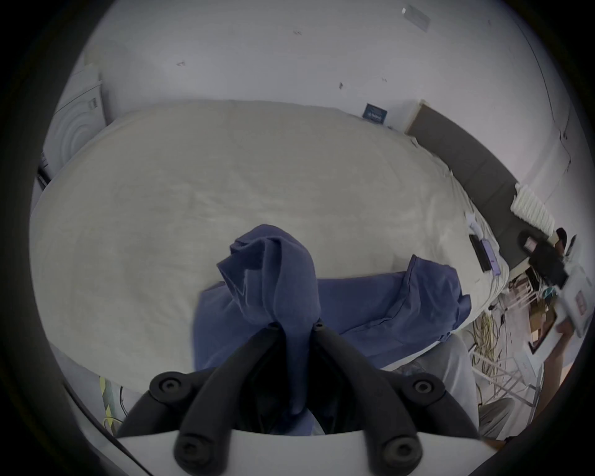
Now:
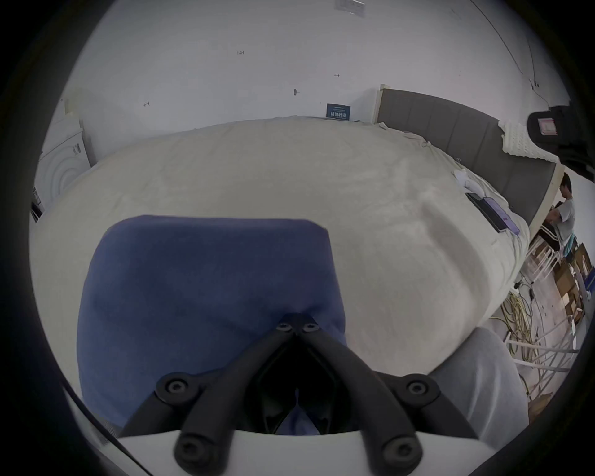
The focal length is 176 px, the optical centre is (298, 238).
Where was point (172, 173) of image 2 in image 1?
[252, 175]
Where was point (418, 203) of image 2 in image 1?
[437, 246]
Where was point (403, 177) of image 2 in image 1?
[431, 218]
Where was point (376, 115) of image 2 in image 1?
[408, 126]
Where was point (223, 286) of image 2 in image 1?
[356, 307]
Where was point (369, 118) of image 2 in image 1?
[401, 126]
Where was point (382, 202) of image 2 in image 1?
[419, 245]
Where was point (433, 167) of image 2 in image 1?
[451, 205]
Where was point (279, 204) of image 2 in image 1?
[364, 241]
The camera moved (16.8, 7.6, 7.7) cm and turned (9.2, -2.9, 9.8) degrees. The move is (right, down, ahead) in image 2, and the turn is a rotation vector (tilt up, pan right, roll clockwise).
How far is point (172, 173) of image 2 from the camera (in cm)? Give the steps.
In image 1: (252, 175)
Lens distortion: too large to triangulate
Estimated depth ≈ 28.8 cm
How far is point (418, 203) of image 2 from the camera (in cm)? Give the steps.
In image 1: (437, 246)
Lens distortion: too large to triangulate
Estimated depth ≈ 26.5 cm
